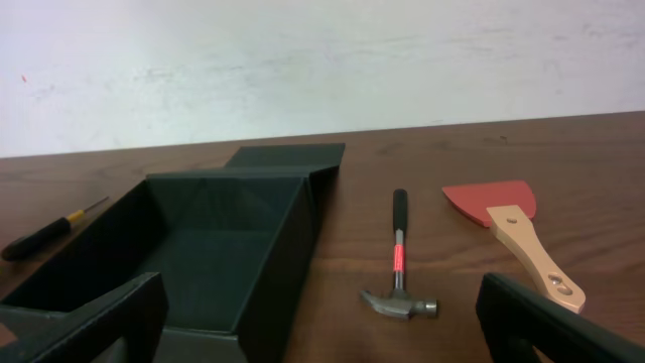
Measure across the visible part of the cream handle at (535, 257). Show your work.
Physical span ≈ 12.5 cm
Endpoints: (495, 207), (579, 311)
Apparent span = √((579 − 495)² + (311 − 207)²) = 134 px
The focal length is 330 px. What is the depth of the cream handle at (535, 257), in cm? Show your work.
Distance from the camera = focal length × physical span / apparent span = 330 × 12.5 / 134 = 30.8 cm
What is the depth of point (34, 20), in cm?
57.9
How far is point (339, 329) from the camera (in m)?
0.270
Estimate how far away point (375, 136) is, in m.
0.582
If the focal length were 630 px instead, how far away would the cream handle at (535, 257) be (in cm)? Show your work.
Distance from the camera = focal length × physical span / apparent span = 630 × 12.5 / 134 = 58.8 cm
